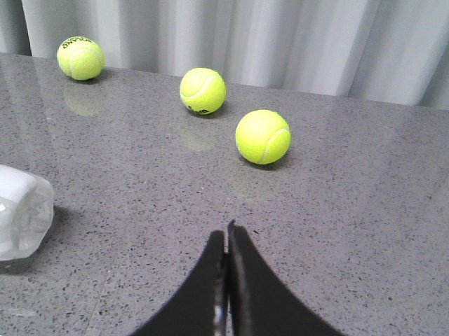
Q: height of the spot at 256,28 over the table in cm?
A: around 9.5 centimetres
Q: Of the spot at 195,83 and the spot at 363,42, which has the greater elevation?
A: the spot at 363,42
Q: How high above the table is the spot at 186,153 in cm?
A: around 0.0 centimetres
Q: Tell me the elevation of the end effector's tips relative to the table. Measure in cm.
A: around 15.2 centimetres
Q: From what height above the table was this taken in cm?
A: around 24.5 centimetres
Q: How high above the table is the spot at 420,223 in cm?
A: around 0.0 centimetres
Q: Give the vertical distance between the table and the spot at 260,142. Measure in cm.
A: around 4.0 centimetres
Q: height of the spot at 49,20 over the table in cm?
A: around 6.8 centimetres
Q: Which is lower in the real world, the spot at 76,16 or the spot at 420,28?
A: the spot at 76,16
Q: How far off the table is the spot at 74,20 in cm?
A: around 6.8 centimetres
